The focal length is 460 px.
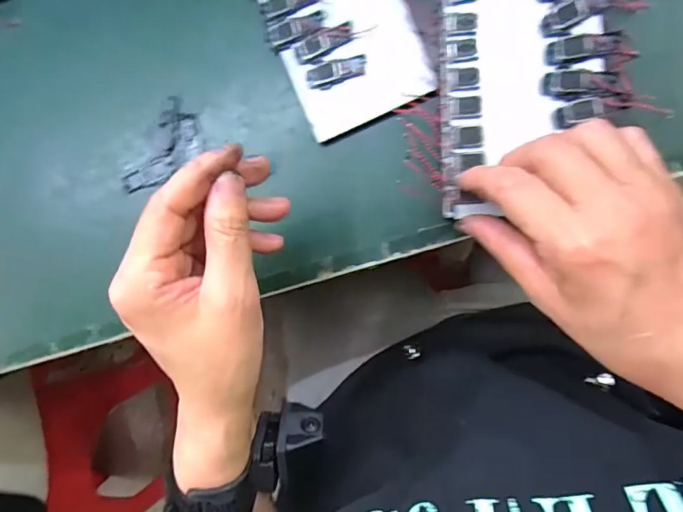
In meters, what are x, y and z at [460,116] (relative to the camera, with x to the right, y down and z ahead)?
(0.068, -0.079, 0.264)

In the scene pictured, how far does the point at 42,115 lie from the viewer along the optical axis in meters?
0.392

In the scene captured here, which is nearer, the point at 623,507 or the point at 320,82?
the point at 623,507

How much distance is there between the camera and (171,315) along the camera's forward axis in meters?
0.211

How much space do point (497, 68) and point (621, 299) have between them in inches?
5.60

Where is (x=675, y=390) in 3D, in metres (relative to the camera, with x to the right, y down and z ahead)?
(0.150, 0.060, 0.207)

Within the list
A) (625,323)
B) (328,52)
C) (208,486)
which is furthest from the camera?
(328,52)

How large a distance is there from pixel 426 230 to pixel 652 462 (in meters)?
0.165

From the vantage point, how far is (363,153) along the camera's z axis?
295 mm

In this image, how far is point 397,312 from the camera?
19.06 inches

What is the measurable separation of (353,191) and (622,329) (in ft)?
0.549

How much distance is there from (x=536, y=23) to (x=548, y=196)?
0.117m

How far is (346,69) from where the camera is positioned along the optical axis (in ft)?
0.944

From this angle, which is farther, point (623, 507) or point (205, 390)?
point (205, 390)

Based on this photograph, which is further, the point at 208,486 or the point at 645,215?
the point at 208,486

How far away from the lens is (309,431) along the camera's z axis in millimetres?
272

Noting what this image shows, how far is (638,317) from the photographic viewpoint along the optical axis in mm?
198

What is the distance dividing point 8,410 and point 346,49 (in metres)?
0.629

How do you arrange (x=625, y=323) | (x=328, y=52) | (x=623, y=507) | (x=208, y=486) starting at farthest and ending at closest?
(x=328, y=52), (x=208, y=486), (x=625, y=323), (x=623, y=507)

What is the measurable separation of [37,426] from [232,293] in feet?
2.001

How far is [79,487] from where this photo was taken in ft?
2.396

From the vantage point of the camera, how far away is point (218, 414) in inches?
9.06

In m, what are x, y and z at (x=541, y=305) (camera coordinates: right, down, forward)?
(0.102, 0.025, 0.236)
